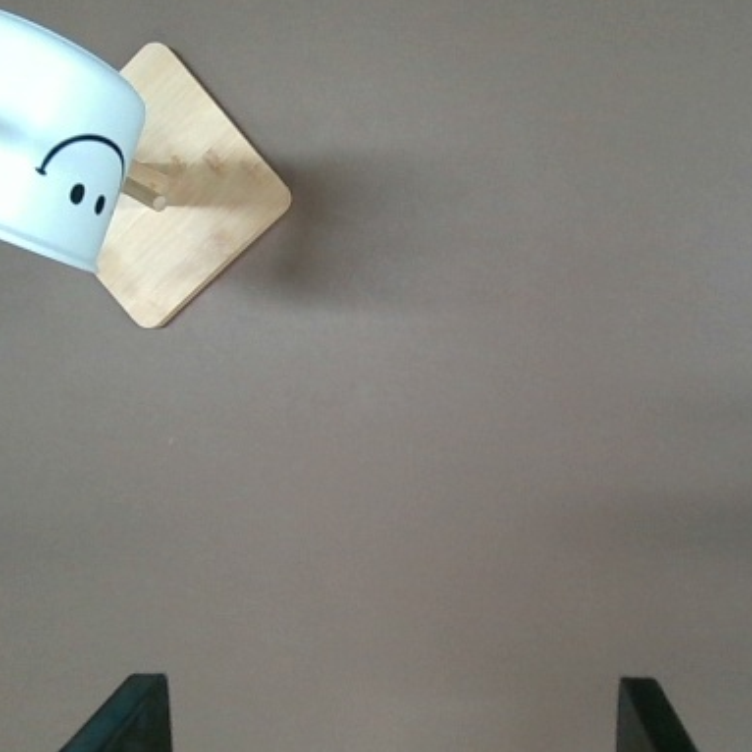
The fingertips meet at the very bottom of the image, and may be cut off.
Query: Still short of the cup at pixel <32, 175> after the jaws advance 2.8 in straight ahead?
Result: yes
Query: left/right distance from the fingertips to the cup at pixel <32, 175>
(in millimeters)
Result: 161 mm to the left
